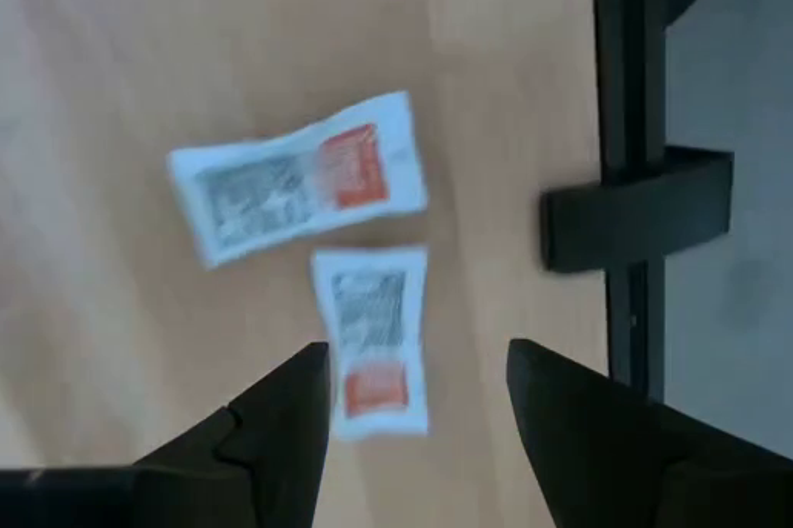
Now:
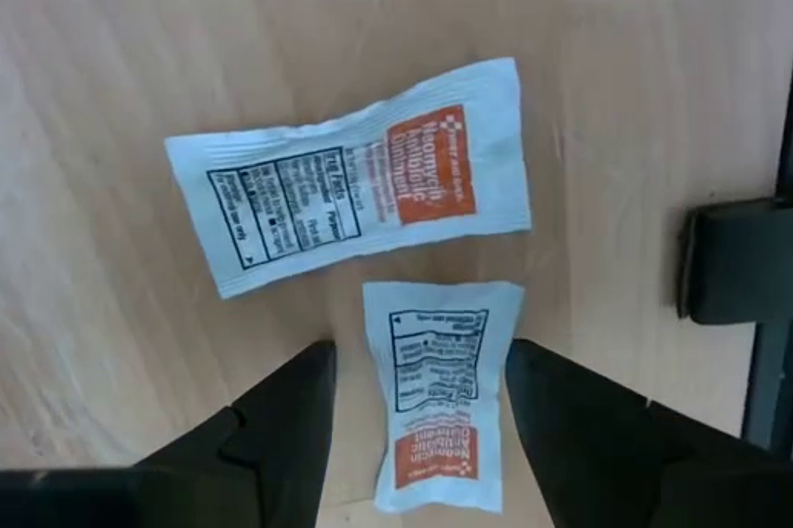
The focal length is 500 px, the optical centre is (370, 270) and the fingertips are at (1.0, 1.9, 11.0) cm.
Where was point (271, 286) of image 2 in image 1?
[245, 258]
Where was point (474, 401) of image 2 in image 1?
[401, 343]
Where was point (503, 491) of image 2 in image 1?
[429, 417]
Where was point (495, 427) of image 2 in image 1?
[418, 362]
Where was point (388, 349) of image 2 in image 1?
[334, 304]
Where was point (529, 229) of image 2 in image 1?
[426, 210]
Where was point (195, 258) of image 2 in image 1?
[190, 239]
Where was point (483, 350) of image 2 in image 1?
[404, 302]
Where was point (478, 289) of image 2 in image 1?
[396, 256]
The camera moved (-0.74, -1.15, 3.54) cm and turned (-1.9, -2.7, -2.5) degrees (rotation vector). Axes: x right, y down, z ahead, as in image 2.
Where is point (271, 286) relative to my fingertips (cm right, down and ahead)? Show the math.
Same point in image 1: (245, 258)
Lens distortion: small
With the camera's turn undone = (245, 258) rotated by (1.9, 2.7, 2.5) degrees = (271, 237)
Parallax in y = 237 - 286 = -49 px
Pixels from centre = 237 - 270 = -33 px
Depth = (focal length × move down - pixels from centre × move ahead) / parallax = (500 × (-1.15) - (-33) × 3.54) / (-49) = (-575 - (-116.82)) / (-49) = -458.18 / (-49) = 9.4 cm
Right of the camera = (x - centre x) × depth / focal length = (271 - 370) × 9.4 / 500 = -1.9 cm
Down from the camera = (y - centre y) × depth / focal length = (286 - 270) × 9.4 / 500 = 0.3 cm
Offset = (right, down, depth) - fingertips = (-1.9, 0.3, 9.4) - (1.0, 1.9, 11.0) = (-2.9, -1.6, -1.6) cm
Between the fingers? no
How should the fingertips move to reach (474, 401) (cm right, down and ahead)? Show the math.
Same point in image 1: (401, 343)
Lens distortion: small
With the camera's turn undone = (401, 343) rotated by (1.9, 2.7, 2.5) degrees = (422, 328)
Parallax in y = 328 - 401 = -73 px
Pixels from centre = 328 - 270 = 58 px
Depth = (focal length × move down - pixels from centre × move ahead) / parallax = (500 × (-1.15) - 58 × 3.54) / (-73) = (-575 - 205.32) / (-73) = -780.32 / (-73) = 10.7 cm
Right of the camera = (x - centre x) × depth / focal length = (474 - 370) × 10.7 / 500 = 2.2 cm
Down from the camera = (y - centre y) × depth / focal length = (401 - 270) × 10.7 / 500 = 2.8 cm
Offset = (right, down, depth) - fingertips = (2.2, 2.8, 10.7) - (1.0, 1.9, 11.0) = (1.2, 0.9, -0.3) cm
Between the fingers? yes
